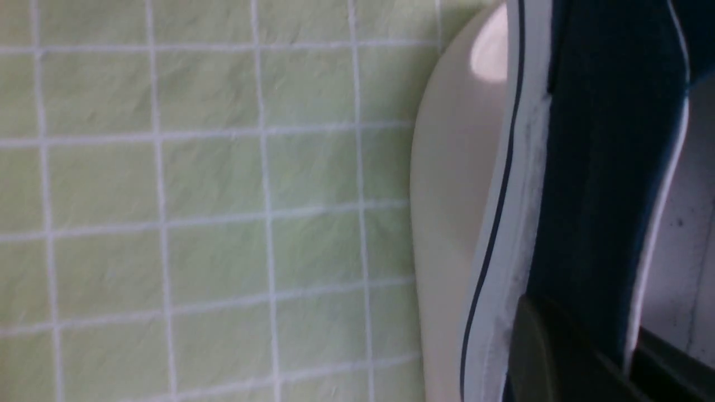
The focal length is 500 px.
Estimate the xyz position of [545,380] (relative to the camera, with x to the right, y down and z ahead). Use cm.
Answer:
(3.2, 3.0, 8.8)

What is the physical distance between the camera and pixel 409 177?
0.269 m

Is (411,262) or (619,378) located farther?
(411,262)

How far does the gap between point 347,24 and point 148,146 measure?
0.379 ft

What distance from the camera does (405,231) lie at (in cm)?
26.8

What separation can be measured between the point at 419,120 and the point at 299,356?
13.5 cm

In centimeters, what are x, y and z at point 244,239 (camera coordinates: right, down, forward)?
(-5.7, 1.6, 24.8)

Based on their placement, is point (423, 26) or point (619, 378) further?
point (423, 26)

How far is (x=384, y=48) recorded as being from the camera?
0.265 metres

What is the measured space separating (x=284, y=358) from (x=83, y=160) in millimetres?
133

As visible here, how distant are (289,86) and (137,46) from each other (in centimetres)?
7.2

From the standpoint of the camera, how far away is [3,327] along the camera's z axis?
0.725ft

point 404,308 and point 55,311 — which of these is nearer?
point 55,311

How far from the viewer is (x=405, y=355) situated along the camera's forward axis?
0.884 feet

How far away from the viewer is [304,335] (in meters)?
0.255

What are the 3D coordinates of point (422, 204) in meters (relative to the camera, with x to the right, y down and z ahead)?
(0.031, -0.002, 0.250)

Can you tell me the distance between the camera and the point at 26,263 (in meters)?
0.224

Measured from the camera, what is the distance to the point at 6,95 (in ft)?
0.728

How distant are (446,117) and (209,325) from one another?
0.153m

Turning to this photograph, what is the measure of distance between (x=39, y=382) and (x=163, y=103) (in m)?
0.137

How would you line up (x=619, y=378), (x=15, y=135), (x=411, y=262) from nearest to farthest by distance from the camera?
1. (x=619, y=378)
2. (x=15, y=135)
3. (x=411, y=262)

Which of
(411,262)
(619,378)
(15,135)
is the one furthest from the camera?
(411,262)

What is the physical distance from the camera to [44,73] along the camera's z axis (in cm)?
22.6
